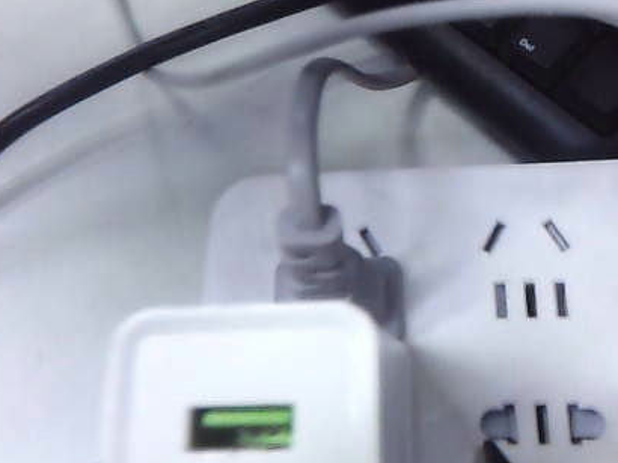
Q1. Guess how far the charger seen at (252,430) is from the lens.
A. 5 inches
B. 6 inches
C. 9 inches
D. 3 inches
A1. D

Q2. Is the point at (401,139) more distant from the camera than 3 inches?
A. Yes
B. No
A2. A

Q3. Estimate how far from the lens the socket seen at (531,234) is.
A. 22 inches
B. 11 inches
C. 6 inches
D. 3 inches
A3. C

Q4. Let me check the distance from the grey plug seen at (327,258) to the point at (181,201).
A. 2 inches
B. 4 inches
A4. B

Q5. Pick the nearer of the grey plug seen at (327,258) and the point at (181,201).
A. the point at (181,201)
B. the grey plug seen at (327,258)
A5. B

Q6. What is the distance between the socket seen at (531,234) and the charger seen at (252,430), measured point to point?
A. 14 inches
B. 7 inches
C. 4 inches
D. 2 inches
A6. C

Q7. Please report the distance between the lens and the point at (602,166).
A. 9 inches
B. 6 inches
C. 2 inches
D. 4 inches
A7. B

Q8. Along the camera's depth axis, how much farther is the point at (17,110) than the point at (413,454)?
A. 9 inches
B. 5 inches
C. 15 inches
D. 3 inches
A8. D

